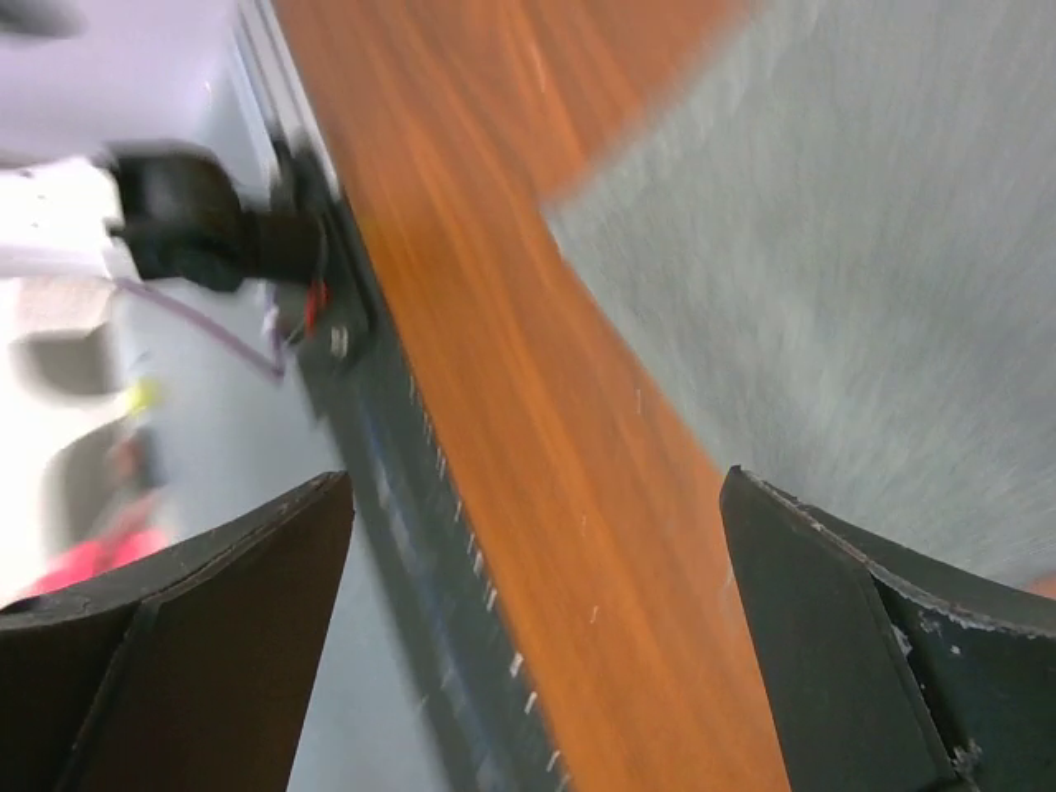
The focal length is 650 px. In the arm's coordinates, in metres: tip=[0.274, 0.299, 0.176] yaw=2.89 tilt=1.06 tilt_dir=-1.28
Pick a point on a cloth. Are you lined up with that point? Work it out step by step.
Cloth: pixel (819, 248)
Going straight down, the gripper lands at: (812, 437)
Offset right in the image ≈ 0.001 m
Offset up in the image ≈ 0.081 m
Image right, in the arm's axes = (cos(yaw), sin(yaw)) = (cos(2.89), sin(2.89)) = (-0.969, 0.249)
Image up, in the arm's axes = (-sin(yaw), cos(yaw)) = (-0.249, -0.969)
Move = offset right × image right + offset up × image up = 0.001 × (-0.969, 0.249) + 0.081 × (-0.249, -0.969) = (-0.021, -0.078) m
Goal = tip + move = (0.274, 0.299) + (-0.021, -0.078) = (0.253, 0.221) m
Length of the move = √((-0.021)² + (-0.078)²) = 0.081 m
Lined up (within 0.02 m)? 0.081 ≥ 0.02, so no
